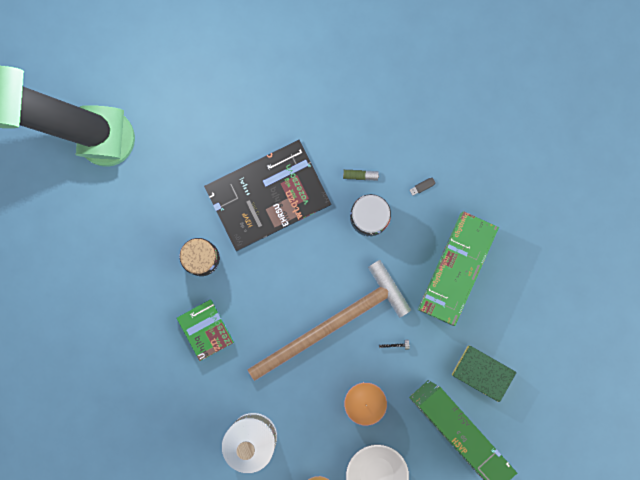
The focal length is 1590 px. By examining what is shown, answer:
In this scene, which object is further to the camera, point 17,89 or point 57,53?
point 57,53

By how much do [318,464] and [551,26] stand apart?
36.39 inches

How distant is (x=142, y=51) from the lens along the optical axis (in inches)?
116.87

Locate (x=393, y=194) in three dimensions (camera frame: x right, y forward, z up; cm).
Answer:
(13.7, 295.6, 8.5)

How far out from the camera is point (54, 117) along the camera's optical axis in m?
2.600

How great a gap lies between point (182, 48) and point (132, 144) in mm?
206

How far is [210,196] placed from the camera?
9.644 feet

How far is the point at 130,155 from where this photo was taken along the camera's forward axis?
9.708 ft

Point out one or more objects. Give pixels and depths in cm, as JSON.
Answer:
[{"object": "box", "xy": [461, 433], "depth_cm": 263.6}, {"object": "battery", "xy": [360, 175], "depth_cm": 293.9}]

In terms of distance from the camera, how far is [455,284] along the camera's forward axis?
2.883 m

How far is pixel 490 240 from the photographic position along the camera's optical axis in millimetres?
2887

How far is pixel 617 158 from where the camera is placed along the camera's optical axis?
2.959 metres

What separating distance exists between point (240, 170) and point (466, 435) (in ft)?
2.206

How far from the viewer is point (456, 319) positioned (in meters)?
2.880

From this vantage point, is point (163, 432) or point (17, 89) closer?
point (17, 89)

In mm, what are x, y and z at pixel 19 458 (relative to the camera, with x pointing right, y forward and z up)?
(-555, 2932, -404)

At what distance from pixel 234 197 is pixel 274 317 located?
0.234m
